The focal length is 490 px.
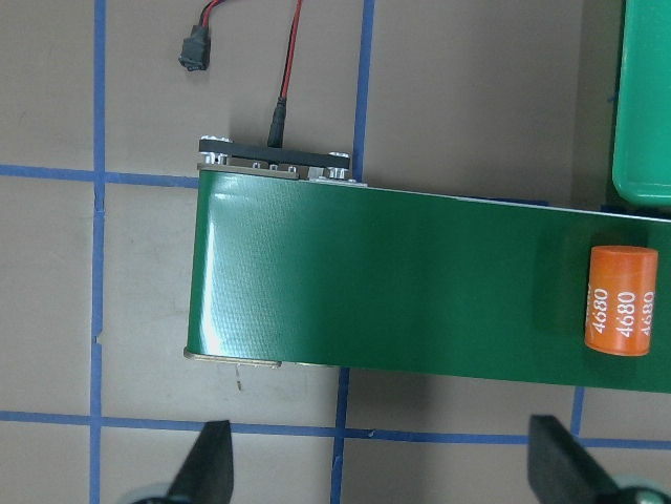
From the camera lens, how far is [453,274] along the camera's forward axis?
15.65 inches

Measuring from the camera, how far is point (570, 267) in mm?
402

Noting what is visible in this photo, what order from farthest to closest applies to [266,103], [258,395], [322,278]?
[258,395] > [266,103] > [322,278]

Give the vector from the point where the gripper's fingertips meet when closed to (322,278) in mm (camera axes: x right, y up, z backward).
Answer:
(-25, 37, -233)

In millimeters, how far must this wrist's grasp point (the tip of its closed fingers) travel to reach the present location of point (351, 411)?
340

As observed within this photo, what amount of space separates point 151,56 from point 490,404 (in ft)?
1.522

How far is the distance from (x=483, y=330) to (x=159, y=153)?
32.8 cm

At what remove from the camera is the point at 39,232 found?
45.4 centimetres

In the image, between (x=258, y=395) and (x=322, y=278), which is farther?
(x=258, y=395)

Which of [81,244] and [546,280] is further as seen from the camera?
[81,244]

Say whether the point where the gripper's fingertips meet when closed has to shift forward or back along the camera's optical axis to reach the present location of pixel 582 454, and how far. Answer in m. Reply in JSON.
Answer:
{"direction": "back", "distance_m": 0.040}

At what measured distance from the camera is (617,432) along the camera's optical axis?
0.499 meters

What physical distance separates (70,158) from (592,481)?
475 millimetres

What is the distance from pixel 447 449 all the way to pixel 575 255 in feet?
0.768

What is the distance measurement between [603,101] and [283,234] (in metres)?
0.328

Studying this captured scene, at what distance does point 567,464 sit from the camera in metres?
0.119

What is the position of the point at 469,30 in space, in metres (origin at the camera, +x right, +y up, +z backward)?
(0.120, 0.205, -0.447)

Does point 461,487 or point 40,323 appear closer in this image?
point 40,323

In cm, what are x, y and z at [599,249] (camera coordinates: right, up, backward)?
(20.9, 0.4, -39.0)

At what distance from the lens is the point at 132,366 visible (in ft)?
1.549

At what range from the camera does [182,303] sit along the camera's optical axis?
0.466m

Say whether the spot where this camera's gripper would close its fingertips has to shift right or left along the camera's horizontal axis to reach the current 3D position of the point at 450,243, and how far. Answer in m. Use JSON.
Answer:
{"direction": "right", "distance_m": 0.078}

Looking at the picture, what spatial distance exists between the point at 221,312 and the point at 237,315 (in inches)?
0.51

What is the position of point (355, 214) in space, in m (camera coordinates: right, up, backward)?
(0.014, 0.031, -0.390)

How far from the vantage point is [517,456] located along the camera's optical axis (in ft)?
1.634

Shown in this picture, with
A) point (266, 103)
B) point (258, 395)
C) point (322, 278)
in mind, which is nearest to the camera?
point (322, 278)

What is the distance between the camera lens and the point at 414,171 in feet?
1.508
